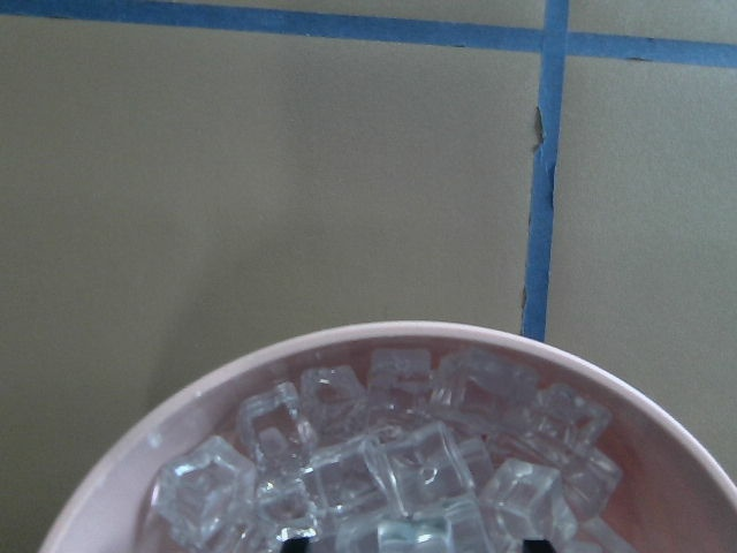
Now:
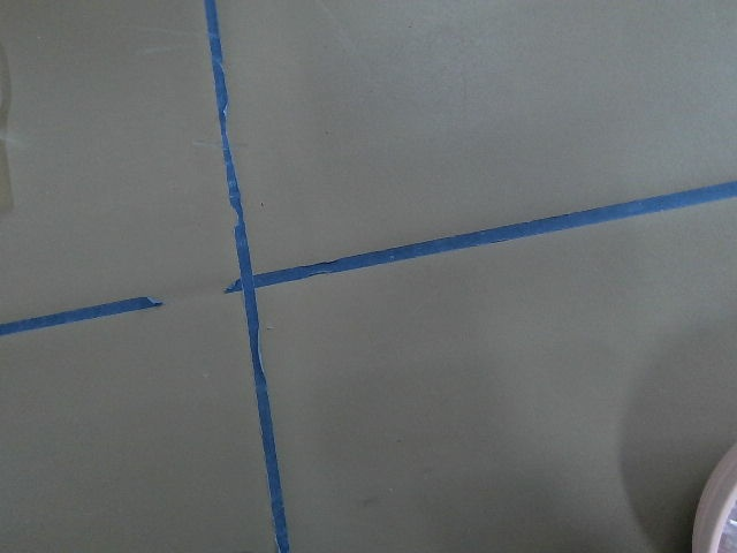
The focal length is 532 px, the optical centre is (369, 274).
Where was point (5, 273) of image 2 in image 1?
out of view
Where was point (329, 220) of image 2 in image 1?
out of view
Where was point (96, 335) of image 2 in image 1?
out of view
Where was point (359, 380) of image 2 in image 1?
out of view
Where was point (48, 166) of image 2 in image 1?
out of view
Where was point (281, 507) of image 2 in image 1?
out of view
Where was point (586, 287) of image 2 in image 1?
[169, 123]
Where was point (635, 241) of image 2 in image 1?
[256, 71]
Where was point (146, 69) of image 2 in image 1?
out of view
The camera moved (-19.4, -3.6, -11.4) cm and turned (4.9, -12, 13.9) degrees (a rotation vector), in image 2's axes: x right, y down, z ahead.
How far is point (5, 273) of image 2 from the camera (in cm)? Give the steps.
Match in image 1: out of view, so can't triangulate
Depth ≈ 45.6 cm
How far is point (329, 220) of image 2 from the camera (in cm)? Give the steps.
Match in image 1: out of view, so can't triangulate
Depth ≈ 40.0 cm
